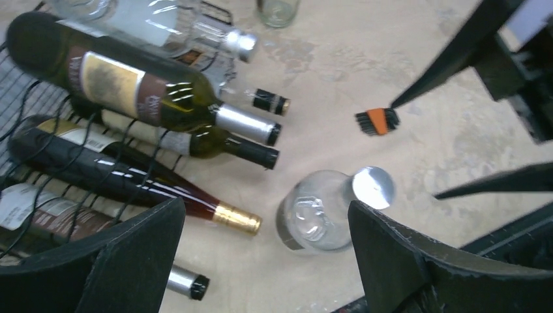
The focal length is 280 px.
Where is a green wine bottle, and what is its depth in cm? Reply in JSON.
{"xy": [210, 141], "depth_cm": 38.0}
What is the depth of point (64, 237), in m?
0.306
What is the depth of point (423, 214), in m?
0.468
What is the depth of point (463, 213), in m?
0.479
